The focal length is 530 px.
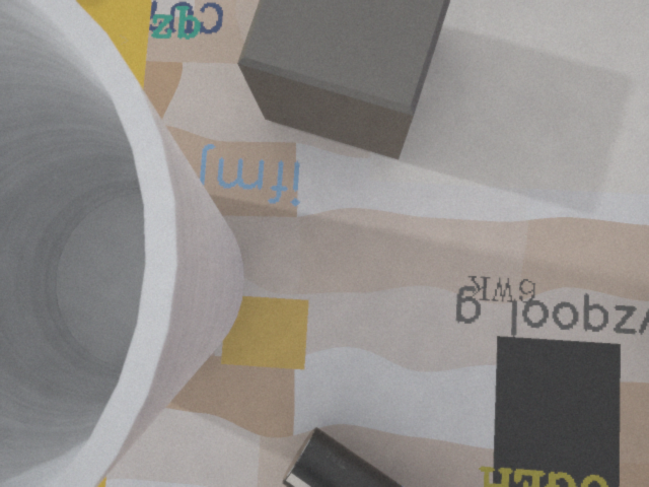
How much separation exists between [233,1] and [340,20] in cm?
5.2

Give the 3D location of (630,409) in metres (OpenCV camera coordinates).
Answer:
(0.072, 0.039, 0.127)

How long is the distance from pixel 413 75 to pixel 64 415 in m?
0.09

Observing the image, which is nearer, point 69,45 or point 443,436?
point 69,45

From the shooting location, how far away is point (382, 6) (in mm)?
102

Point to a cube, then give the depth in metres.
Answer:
[343,66], 0.101 metres

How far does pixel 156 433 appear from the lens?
13.2cm

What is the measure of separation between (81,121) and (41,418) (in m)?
0.05

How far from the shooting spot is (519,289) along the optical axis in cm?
13.1

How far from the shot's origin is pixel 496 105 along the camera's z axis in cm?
13.5

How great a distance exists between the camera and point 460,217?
133mm

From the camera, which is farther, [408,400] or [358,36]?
[408,400]

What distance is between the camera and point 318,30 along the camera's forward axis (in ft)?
0.34

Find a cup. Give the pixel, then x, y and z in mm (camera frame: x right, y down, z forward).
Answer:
(94, 253), at (-57, 2, 133)

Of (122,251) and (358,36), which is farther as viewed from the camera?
(122,251)

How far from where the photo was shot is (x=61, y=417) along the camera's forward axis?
9.7 centimetres

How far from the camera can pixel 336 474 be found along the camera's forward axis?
115mm

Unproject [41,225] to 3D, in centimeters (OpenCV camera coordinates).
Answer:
(-6.5, -0.4, 12.3)
